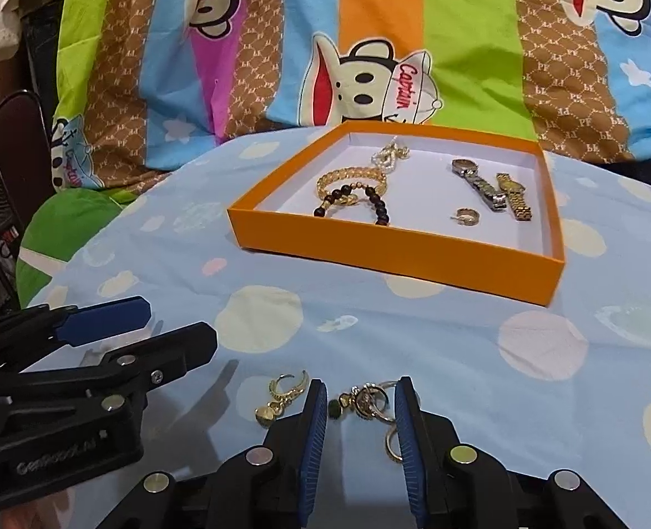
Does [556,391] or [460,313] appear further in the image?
[460,313]

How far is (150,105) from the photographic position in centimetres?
53.6

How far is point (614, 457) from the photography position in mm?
87

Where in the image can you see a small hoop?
(465, 215)

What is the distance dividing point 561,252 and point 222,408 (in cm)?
18.7

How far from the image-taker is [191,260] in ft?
0.813

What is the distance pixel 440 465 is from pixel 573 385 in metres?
0.101

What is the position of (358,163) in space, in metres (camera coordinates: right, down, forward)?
(0.031, -0.100, 0.329)

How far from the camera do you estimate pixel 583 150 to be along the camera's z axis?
350mm

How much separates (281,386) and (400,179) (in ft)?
0.697

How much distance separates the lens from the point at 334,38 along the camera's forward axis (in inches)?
17.47

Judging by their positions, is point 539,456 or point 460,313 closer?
point 539,456

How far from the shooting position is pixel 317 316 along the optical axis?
0.181 metres

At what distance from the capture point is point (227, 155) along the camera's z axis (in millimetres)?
427

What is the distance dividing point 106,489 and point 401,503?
14.0 cm

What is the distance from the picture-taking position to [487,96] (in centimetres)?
42.1

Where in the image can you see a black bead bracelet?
(379, 205)

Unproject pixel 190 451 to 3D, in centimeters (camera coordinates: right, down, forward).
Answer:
(-6.4, 8.1, 13.1)

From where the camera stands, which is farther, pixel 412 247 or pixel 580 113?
pixel 580 113

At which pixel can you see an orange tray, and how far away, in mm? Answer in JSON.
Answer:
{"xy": [393, 260], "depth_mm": 189}

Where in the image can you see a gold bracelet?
[347,174]
